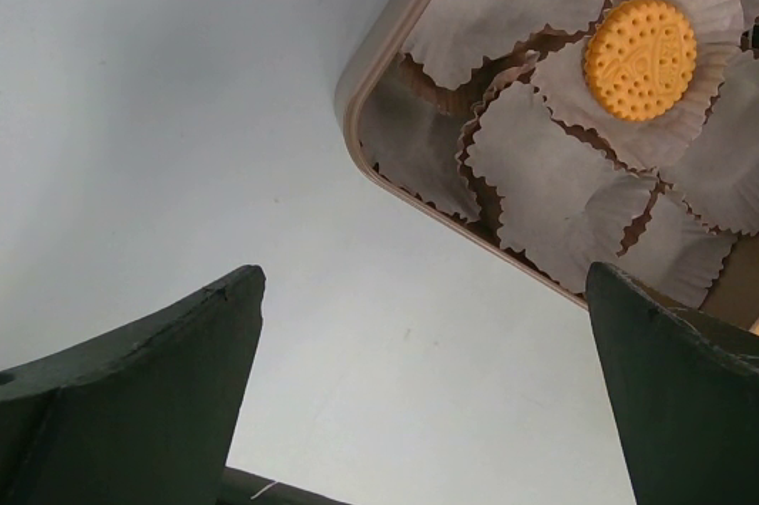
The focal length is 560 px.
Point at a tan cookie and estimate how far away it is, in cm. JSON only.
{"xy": [642, 50], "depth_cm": 22.2}
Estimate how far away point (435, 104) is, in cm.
20.5
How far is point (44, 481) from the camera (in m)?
0.07
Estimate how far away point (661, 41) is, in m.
0.22
